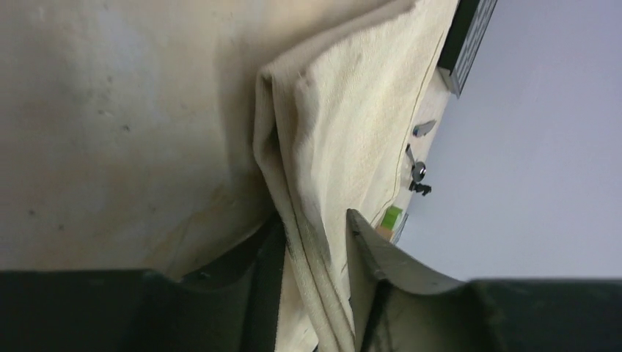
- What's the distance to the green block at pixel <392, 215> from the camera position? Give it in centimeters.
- It's roughly 48.1 centimeters from the lens.
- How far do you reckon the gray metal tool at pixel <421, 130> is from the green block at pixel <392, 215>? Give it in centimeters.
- About 13.4 centimeters, straight-line.
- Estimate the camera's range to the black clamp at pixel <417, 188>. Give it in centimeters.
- About 64.9 centimeters.
